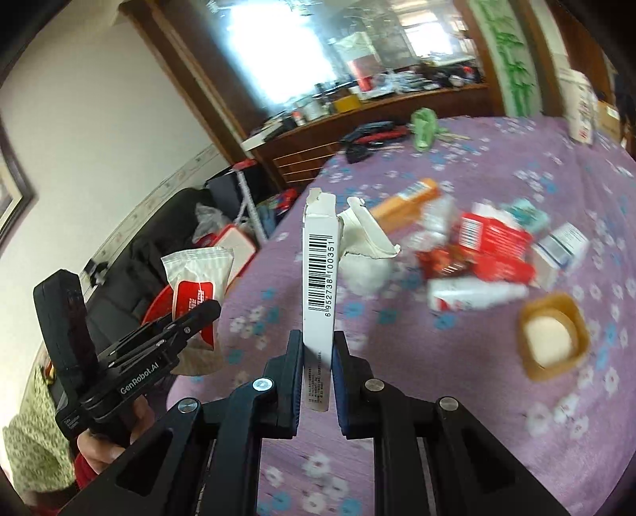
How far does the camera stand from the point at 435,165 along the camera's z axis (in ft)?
1.314

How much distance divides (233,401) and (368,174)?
20.27 inches

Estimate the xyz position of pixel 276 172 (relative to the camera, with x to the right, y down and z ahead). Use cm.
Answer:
(-21.1, -57.4, 128.9)

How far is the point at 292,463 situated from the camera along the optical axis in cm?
17.3

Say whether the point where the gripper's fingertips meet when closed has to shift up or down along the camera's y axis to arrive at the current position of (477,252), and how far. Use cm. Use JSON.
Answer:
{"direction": "up", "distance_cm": 5.8}

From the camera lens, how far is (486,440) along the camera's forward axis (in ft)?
0.142

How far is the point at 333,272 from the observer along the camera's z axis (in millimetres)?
89

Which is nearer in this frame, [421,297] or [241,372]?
[421,297]

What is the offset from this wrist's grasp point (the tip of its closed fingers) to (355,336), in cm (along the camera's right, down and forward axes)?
(4.2, 2.8, 11.5)

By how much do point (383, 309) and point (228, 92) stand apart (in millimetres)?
1424

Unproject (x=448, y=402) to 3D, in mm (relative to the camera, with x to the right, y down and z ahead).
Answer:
(44, 42, 62)

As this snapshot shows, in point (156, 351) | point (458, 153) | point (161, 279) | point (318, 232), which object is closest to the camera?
point (318, 232)

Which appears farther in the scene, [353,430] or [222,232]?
[222,232]

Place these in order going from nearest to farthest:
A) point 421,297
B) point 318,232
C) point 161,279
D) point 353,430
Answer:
1. point 353,430
2. point 318,232
3. point 421,297
4. point 161,279

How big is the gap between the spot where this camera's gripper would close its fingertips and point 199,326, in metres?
0.106

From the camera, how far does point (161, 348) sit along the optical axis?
0.129 m

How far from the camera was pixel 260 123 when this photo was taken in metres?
1.206

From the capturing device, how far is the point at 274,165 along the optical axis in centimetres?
124.1

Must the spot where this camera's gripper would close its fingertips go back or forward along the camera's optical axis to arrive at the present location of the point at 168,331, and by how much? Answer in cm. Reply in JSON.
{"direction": "forward", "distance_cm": 2.3}

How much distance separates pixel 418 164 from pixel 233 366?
48.6 cm

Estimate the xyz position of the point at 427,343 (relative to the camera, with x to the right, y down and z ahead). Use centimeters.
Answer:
(10.5, 6.4, 20.1)

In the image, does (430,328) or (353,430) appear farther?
(430,328)

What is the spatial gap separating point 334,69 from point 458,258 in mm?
1066

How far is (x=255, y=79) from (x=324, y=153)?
692 mm

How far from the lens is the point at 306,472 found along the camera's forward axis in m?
0.161

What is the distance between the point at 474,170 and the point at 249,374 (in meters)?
0.479

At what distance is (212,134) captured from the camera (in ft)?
4.136
